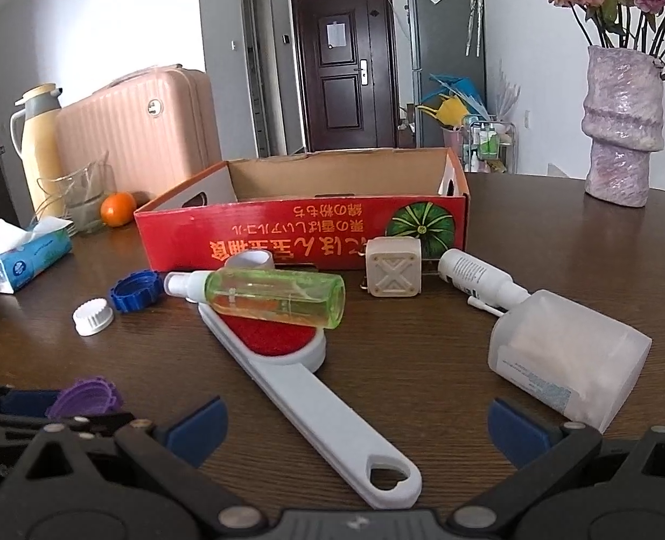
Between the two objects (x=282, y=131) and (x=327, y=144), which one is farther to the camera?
(x=327, y=144)

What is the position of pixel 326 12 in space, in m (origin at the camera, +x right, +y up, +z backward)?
(-0.124, 3.114, -4.108)

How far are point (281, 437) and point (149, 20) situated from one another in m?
3.31

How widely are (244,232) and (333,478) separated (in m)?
0.25

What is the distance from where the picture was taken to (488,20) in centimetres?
232.2

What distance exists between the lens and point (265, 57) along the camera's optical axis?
3775mm

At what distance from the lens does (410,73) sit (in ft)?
14.05

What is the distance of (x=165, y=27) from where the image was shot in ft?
7.97

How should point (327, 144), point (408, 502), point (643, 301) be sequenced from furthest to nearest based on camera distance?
point (327, 144)
point (643, 301)
point (408, 502)

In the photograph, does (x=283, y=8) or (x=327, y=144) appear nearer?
(x=283, y=8)

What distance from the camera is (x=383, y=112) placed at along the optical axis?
4.58 metres

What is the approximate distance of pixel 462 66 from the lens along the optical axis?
2680mm

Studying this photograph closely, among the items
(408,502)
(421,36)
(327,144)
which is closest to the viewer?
(408,502)

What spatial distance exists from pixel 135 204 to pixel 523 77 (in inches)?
73.33

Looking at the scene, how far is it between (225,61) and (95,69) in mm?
1148

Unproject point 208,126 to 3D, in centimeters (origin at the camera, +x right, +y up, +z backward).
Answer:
(-22.9, 26.5, -68.2)

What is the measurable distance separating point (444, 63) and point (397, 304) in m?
2.99

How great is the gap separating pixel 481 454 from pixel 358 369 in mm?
97

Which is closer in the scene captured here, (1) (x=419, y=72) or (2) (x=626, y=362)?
(2) (x=626, y=362)

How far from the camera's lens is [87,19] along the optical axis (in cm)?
243.5

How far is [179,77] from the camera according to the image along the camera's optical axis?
0.58 metres

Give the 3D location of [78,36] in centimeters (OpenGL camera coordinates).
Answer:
(-222.4, 206.8, -251.7)

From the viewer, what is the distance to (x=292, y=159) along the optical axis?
0.56 m
